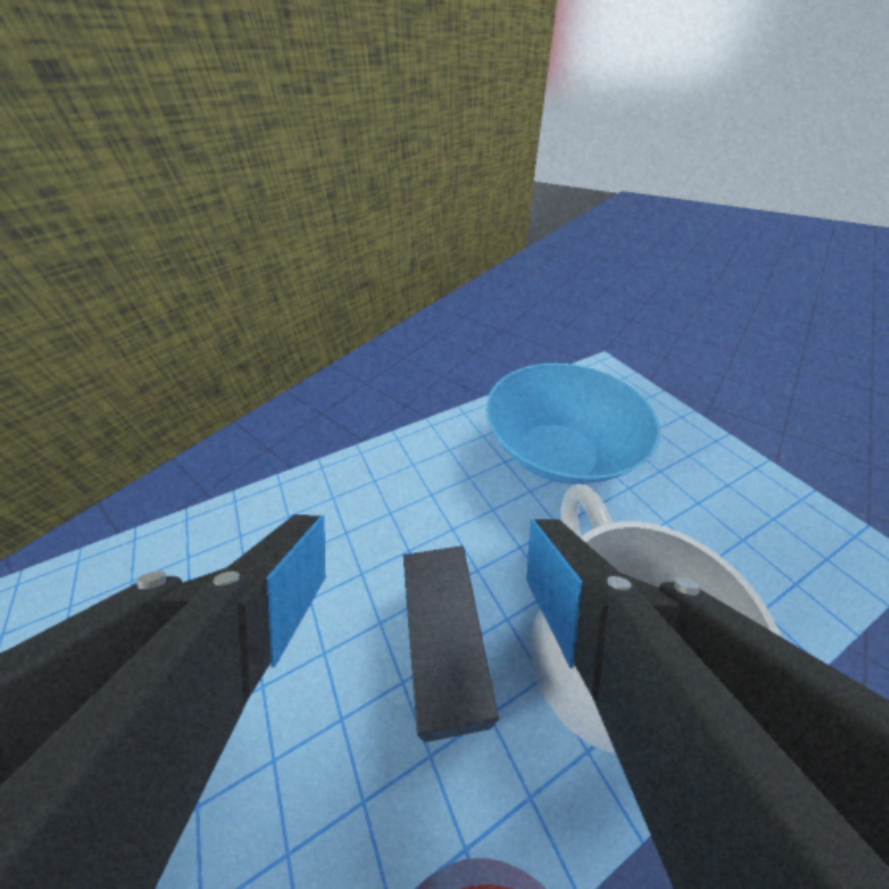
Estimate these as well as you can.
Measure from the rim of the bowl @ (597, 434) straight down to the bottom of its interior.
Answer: Approx. 4.2cm
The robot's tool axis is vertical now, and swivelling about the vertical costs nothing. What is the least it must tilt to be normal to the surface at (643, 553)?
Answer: Approx. 90 deg
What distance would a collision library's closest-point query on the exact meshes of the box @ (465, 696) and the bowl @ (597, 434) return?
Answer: Approx. 6.8cm
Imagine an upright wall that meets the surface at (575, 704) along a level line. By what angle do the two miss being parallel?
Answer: Approx. 0 deg
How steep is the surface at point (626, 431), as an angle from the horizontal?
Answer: Approx. 56 deg
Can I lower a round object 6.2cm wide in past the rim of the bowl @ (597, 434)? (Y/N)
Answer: Y
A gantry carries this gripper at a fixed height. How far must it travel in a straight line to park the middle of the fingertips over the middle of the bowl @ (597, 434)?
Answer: Approx. 16.2cm
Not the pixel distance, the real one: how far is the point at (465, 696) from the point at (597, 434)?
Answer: Approx. 21.4cm
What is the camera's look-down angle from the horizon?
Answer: Approx. 47 deg
